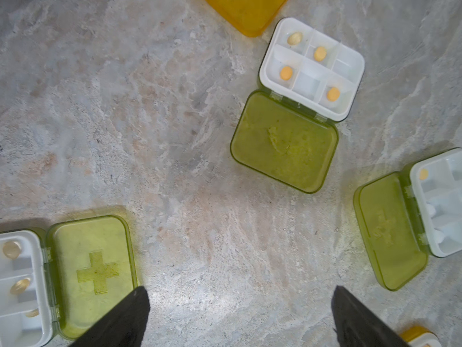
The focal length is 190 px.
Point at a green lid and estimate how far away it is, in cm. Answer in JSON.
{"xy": [388, 219], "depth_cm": 21.0}
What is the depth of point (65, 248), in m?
0.184
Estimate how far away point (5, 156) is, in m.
0.180
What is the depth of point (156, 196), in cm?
19.2
